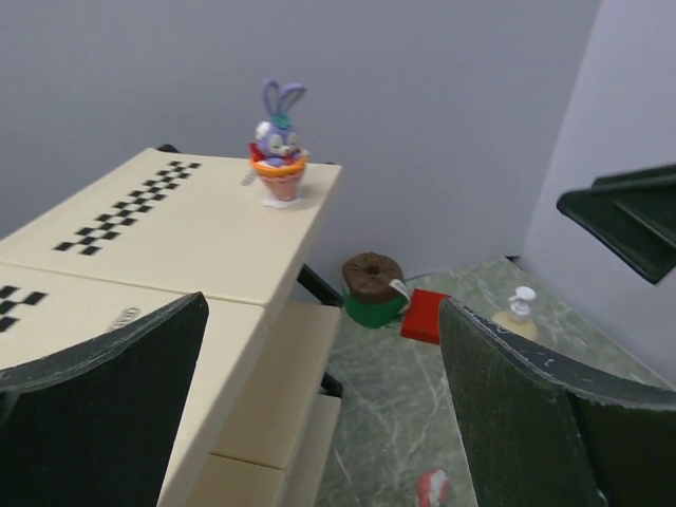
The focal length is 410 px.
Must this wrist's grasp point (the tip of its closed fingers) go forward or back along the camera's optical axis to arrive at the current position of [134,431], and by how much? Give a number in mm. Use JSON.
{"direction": "back", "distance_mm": 50}

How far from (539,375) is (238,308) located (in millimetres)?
219

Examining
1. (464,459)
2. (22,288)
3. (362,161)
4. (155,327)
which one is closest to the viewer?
(155,327)

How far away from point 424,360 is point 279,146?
0.566 metres

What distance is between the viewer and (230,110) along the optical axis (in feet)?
2.030

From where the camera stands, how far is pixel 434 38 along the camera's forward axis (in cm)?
67.6

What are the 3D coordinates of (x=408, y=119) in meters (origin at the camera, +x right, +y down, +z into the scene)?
(0.129, -0.246, 0.744)

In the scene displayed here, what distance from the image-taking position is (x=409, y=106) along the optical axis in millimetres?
730

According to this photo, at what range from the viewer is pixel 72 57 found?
1.642ft

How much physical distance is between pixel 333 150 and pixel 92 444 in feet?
2.236

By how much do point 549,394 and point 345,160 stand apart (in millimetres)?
702

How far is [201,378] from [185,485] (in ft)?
0.175

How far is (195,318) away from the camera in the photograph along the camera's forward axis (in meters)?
0.141

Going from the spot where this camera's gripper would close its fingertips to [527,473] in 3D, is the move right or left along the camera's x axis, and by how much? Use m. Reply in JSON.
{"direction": "right", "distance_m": 0.043}

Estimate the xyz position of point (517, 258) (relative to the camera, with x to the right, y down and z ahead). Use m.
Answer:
(0.472, 0.005, 1.078)

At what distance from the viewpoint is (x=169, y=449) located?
120 mm

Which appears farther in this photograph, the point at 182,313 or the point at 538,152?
the point at 538,152

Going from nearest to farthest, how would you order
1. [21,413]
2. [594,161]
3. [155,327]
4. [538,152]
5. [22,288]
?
[21,413] < [155,327] < [22,288] < [594,161] < [538,152]

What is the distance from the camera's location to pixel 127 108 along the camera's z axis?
0.558 meters

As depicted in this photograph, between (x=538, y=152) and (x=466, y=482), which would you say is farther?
(x=538, y=152)

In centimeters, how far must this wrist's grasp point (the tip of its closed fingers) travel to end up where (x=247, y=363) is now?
12.0

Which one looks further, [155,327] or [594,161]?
[594,161]

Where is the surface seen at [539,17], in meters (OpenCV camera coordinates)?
(0.355, -0.418, 0.716)

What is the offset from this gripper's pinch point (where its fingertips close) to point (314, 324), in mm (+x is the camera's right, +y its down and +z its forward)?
(-23, 72, 393)

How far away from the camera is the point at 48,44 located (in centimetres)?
48.4

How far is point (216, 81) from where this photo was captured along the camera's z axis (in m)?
0.589

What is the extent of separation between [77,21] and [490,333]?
595mm
